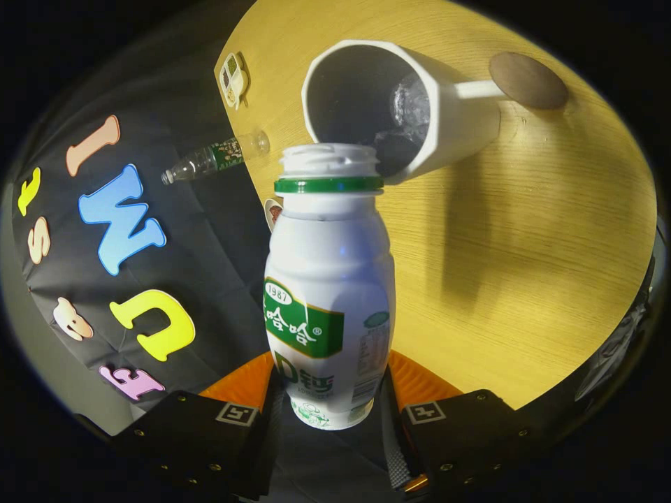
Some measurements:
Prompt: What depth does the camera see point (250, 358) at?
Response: approximately 757 millimetres

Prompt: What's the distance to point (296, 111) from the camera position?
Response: approximately 280 millimetres

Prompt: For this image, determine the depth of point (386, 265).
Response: approximately 82 millimetres

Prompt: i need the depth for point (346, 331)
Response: approximately 76 millimetres

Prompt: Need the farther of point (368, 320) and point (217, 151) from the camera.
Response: point (217, 151)

